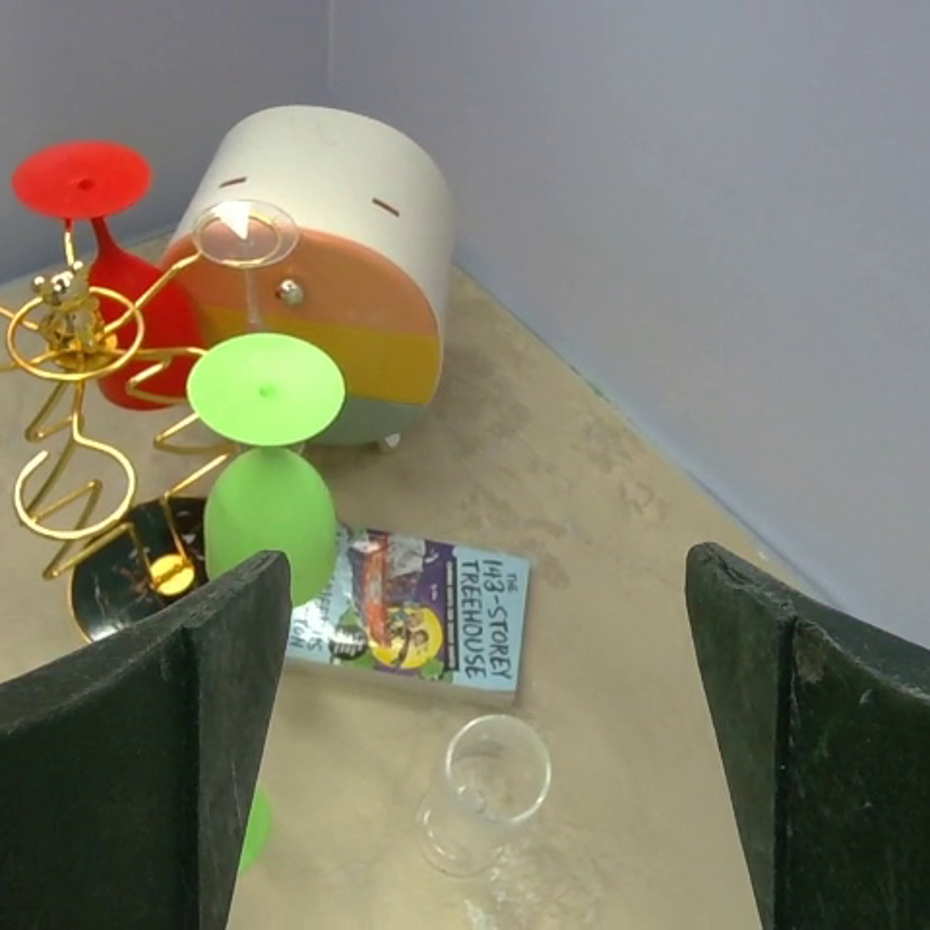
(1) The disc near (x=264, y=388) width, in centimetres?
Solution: 7.5cm
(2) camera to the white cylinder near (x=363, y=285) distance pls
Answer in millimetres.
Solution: 558mm
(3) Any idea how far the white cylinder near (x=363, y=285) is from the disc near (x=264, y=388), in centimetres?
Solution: 20.2cm
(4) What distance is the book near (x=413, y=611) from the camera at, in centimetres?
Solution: 63.2cm
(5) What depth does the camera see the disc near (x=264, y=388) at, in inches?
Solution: 15.0in
